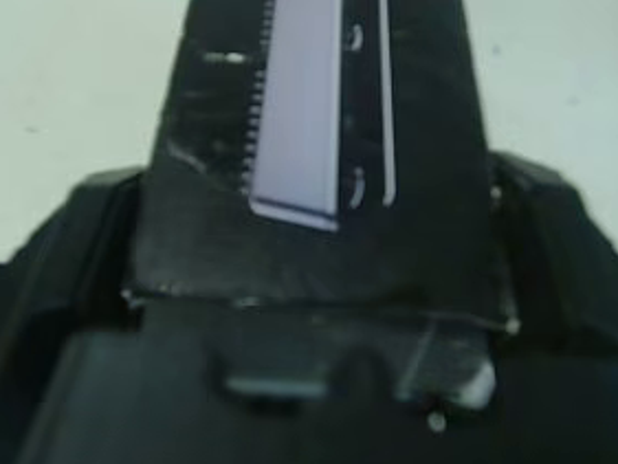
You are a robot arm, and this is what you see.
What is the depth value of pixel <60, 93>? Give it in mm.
188 mm

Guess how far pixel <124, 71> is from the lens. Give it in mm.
199 mm

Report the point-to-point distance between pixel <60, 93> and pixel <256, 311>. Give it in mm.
131 mm

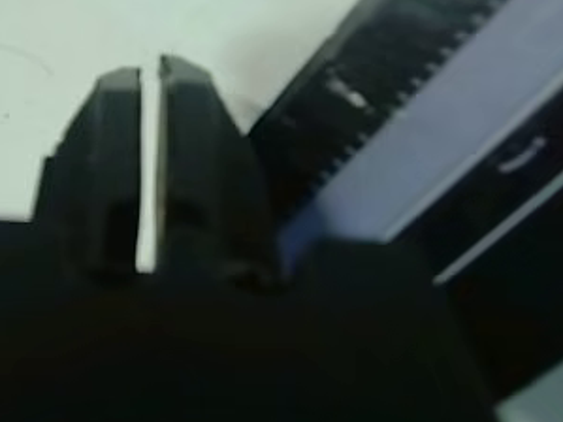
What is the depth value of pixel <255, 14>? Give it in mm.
132 mm

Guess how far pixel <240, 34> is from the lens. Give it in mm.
134 mm

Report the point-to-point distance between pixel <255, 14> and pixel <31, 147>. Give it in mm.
84 mm

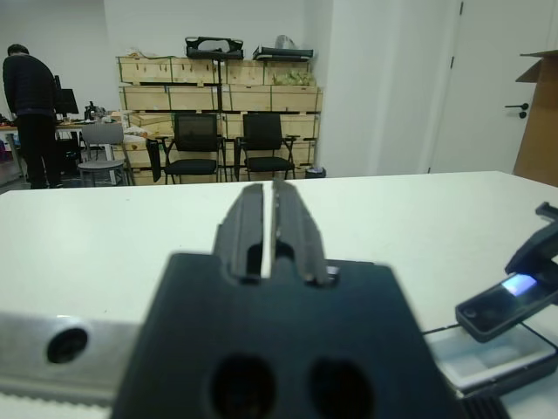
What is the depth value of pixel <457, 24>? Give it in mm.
2437 mm

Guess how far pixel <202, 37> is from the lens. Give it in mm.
2832 mm

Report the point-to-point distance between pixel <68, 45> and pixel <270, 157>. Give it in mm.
2917 mm

